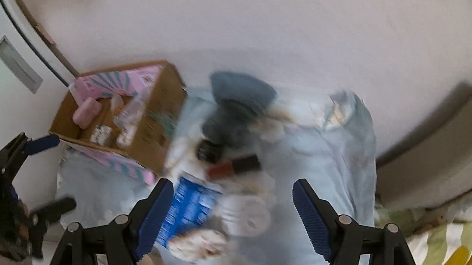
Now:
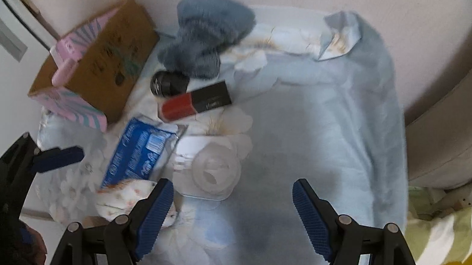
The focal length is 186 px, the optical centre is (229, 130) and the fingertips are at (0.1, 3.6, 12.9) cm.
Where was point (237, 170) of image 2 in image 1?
[268, 218]
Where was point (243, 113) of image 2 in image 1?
[268, 176]
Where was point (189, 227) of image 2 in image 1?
[233, 255]
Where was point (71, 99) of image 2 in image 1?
[121, 160]
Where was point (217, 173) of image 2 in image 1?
[255, 220]
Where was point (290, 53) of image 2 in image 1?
[301, 126]
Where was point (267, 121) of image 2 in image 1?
[285, 182]
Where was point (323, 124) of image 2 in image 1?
[323, 183]
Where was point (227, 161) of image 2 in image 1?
[261, 212]
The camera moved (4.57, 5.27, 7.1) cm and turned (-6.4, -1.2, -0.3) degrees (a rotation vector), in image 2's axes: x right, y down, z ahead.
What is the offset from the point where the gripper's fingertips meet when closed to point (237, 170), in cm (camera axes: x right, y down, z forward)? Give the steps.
Same point in image 1: (268, 218)
Lens distortion: too large to triangulate
Depth by eye ≈ 15.4 cm
Right of the camera = (x - centre x) · depth / focal length = (237 - 229) · 15.4 / 186 = 0.7 cm
Down from the camera = (y - centre y) · depth / focal length = (170 - 130) · 15.4 / 186 = 3.3 cm
From the fingertips = (right, down, depth) - fingertips = (0.7, 3.3, 15.4) - (0.1, 3.6, 12.9) = (0.6, -0.3, 2.5) cm
If I closed now, would that point be between the fingertips? no
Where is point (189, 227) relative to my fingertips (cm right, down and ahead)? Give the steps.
Same point in image 1: (233, 255)
Lens distortion: too large to triangulate
Depth by eye ≈ 14.5 cm
Right of the camera ≈ -3.6 cm
Down from the camera ≈ 8.6 cm
From the fingertips = (right, down, depth) - fingertips = (-3.6, 8.6, 14.5) - (0.1, 3.6, 12.9) = (-3.7, 5.0, 1.6) cm
If I closed now, would that point be between the fingertips? no
